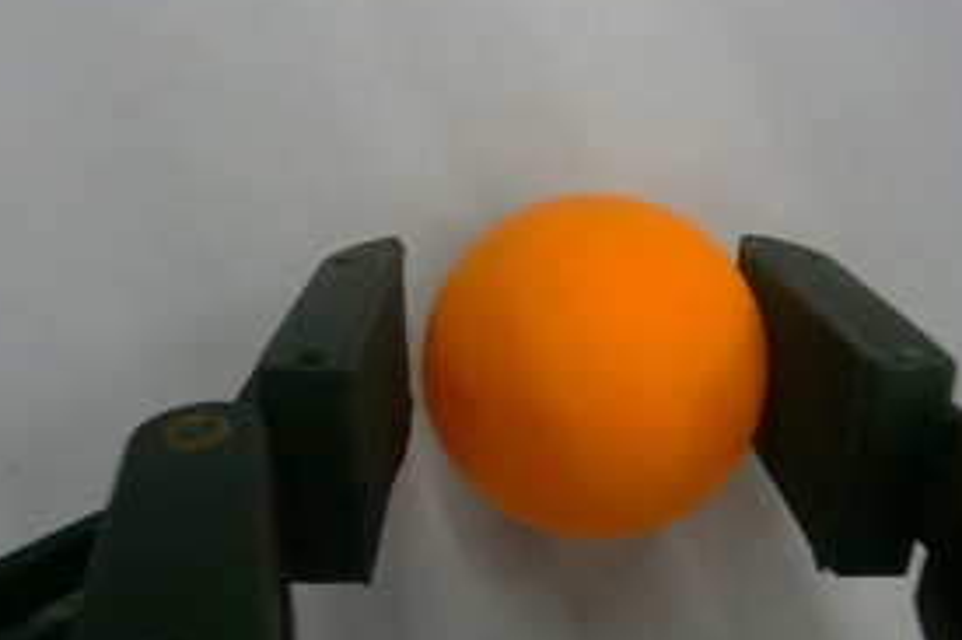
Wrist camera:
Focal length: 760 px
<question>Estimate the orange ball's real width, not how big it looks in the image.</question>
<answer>3.8 cm.</answer>
